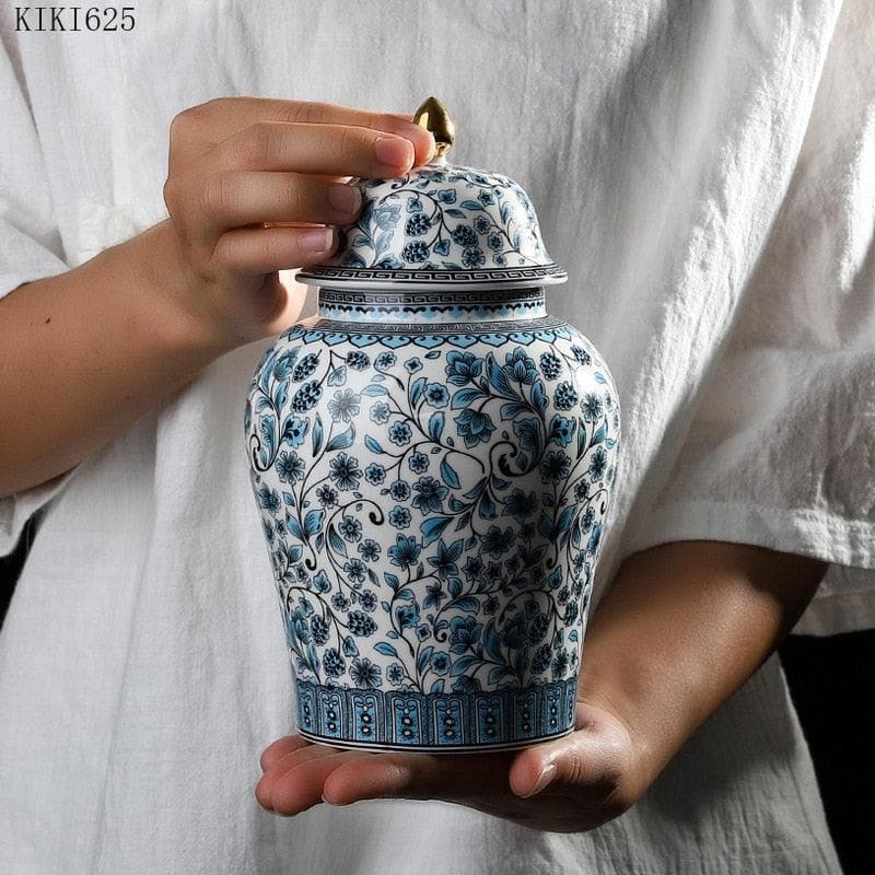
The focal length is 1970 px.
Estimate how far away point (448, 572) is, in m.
0.62
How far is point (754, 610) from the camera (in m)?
0.77
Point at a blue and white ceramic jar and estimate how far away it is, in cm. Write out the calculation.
Location: (433, 476)
Opposite edges: (429, 747), (442, 161)
Span in pixels = sqrt((442 - 429)**2 + (747 - 161)**2) = 586 px
Actual span ~ 18.8 cm
Depth = focal length * actual span / span in pixels = 1970 * 18.8 / 586 = 63.2 cm
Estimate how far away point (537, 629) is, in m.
0.65
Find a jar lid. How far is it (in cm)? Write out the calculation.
Location: (439, 229)
Opposite edges: (299, 272), (537, 222)
Span in pixels = sqrt((537 - 299)**2 + (272 - 222)**2) = 243 px
Actual span ~ 7.8 cm
Depth = focal length * actual span / span in pixels = 1970 * 7.8 / 243 = 63.2 cm
